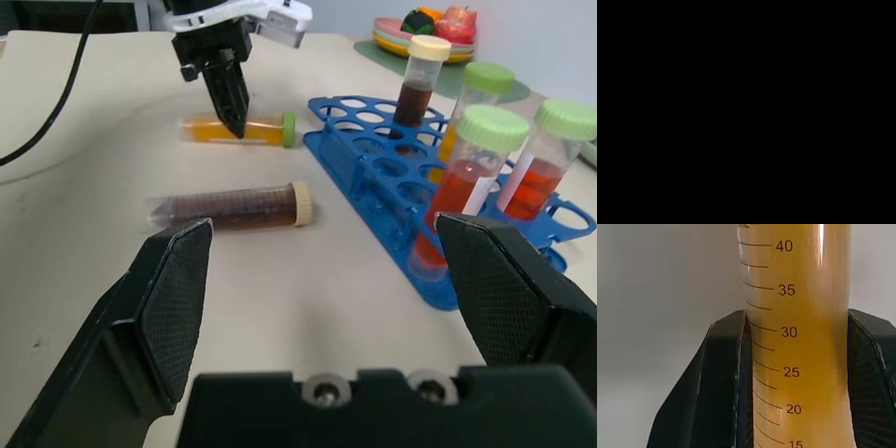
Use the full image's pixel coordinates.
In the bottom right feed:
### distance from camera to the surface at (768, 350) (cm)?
About 9 cm

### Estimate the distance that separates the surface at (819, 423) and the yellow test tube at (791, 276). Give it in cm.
About 4 cm

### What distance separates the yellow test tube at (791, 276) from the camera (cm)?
About 9 cm

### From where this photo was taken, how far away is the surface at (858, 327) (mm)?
About 86 mm

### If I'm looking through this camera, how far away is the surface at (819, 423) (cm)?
About 10 cm

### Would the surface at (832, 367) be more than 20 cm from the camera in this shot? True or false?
False

